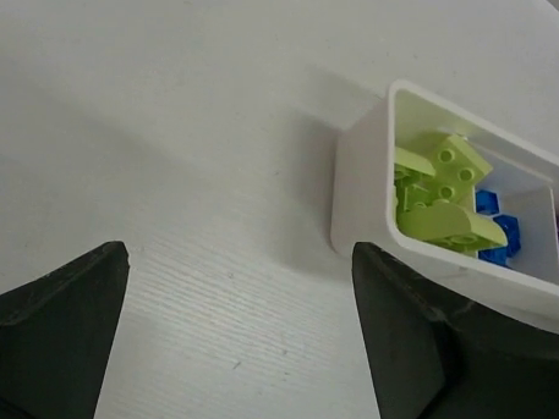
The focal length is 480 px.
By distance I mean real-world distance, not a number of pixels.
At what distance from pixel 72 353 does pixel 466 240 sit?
0.690 feet

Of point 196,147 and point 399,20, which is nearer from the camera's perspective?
point 196,147

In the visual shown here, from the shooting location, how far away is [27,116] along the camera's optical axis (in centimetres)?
21.6

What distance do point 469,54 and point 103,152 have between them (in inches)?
13.11

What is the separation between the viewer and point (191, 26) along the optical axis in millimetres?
276

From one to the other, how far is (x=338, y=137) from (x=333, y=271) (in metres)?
0.09

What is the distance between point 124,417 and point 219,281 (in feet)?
0.25

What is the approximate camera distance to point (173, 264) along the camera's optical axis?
234 millimetres

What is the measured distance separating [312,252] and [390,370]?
16.7cm

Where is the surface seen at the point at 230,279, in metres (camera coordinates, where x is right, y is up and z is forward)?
(-0.025, -0.036, 0.248)

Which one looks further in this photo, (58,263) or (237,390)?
(237,390)

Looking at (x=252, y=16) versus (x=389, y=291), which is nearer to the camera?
(x=389, y=291)

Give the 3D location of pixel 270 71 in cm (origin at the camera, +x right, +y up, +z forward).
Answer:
(-0.5, 8.7, 29.8)

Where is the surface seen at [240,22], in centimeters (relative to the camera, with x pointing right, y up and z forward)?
(-2.5, 11.7, 29.5)

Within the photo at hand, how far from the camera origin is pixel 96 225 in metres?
0.22

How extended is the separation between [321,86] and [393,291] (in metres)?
0.23

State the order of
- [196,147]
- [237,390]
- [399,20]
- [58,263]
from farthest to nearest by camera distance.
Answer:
[399,20]
[196,147]
[237,390]
[58,263]

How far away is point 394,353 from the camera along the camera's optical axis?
10.9 cm

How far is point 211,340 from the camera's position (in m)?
0.23

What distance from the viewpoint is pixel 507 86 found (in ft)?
1.44

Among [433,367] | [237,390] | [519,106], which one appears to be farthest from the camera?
[519,106]

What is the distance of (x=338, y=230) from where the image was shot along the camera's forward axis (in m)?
0.27

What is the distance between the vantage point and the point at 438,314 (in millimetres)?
90
